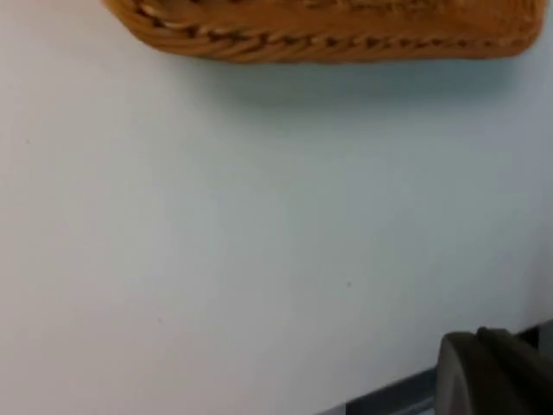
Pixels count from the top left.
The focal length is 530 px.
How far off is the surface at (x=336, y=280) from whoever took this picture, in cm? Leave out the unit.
34.8
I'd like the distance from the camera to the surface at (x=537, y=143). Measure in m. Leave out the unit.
0.476
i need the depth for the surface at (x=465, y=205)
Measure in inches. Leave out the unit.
16.6
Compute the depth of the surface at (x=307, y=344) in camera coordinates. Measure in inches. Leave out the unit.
13.3
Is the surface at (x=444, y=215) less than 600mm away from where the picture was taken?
Yep
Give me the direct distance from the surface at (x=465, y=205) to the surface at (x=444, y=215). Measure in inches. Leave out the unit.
1.1
